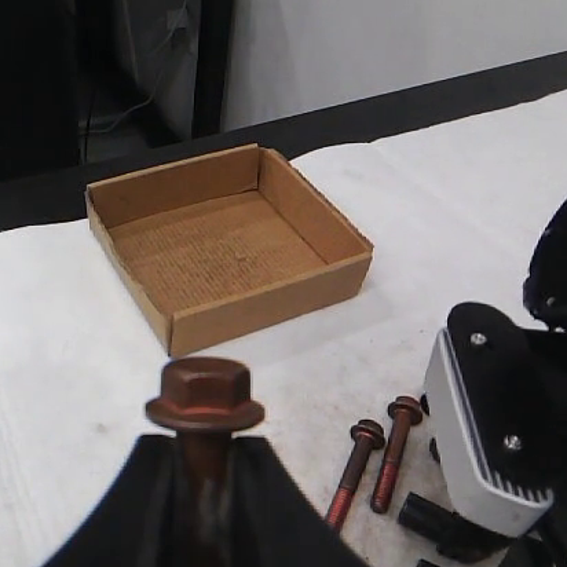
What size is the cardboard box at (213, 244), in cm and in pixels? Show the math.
Actual span ≈ 16.8 cm
Endpoints: (118, 276), (332, 205)
Span in pixels = √((332 − 118)² + (276 − 205)²) = 225 px
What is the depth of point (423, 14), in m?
0.995
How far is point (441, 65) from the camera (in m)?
1.000
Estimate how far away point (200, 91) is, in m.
1.553
